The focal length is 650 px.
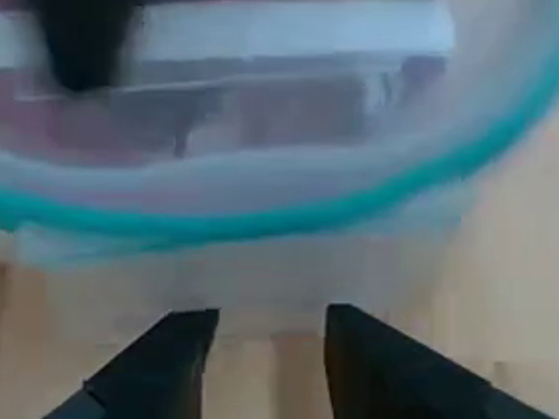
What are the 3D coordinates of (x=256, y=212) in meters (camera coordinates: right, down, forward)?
(-0.004, 0.001, 0.102)

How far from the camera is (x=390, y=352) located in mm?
87

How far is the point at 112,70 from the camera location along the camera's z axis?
0.375 ft

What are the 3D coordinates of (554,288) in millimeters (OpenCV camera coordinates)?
(75, 22, 187)

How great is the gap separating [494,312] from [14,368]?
0.127 metres

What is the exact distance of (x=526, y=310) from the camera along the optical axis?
0.183 m

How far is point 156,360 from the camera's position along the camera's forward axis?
3.15 inches

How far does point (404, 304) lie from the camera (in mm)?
178

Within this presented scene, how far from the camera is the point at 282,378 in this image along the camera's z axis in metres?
0.163

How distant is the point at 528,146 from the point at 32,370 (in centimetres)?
16.0

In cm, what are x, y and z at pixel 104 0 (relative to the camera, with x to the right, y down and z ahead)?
(-3.0, -3.6, 11.0)

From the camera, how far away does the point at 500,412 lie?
0.230 feet

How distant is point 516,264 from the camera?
189mm

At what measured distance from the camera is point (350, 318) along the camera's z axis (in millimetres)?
100
